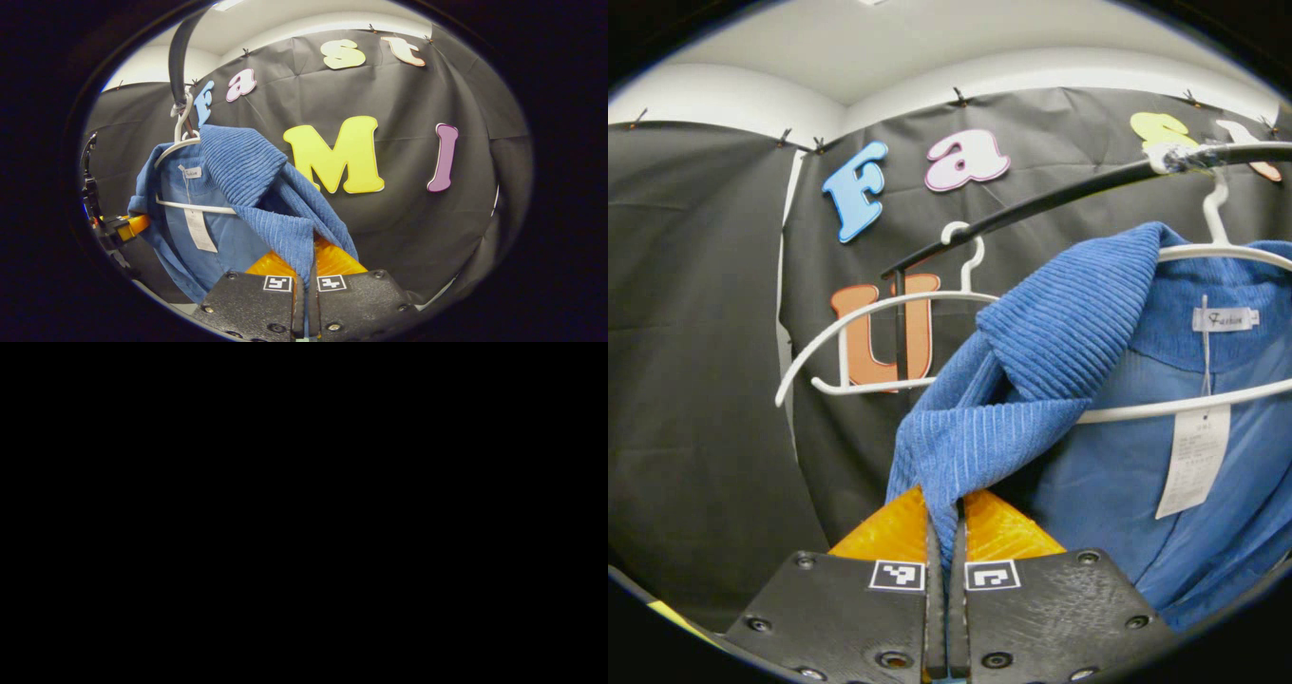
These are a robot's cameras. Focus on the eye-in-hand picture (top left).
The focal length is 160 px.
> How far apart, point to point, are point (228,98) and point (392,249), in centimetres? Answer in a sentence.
Point (392,249) lies at a distance from point (228,98) of about 118.3 centimetres.
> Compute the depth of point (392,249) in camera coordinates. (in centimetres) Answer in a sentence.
The range from the camera to point (392,249) is 49.6 centimetres.
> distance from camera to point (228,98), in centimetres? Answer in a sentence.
The distance from the camera to point (228,98) is 66.9 centimetres.
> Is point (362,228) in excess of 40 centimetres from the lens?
yes
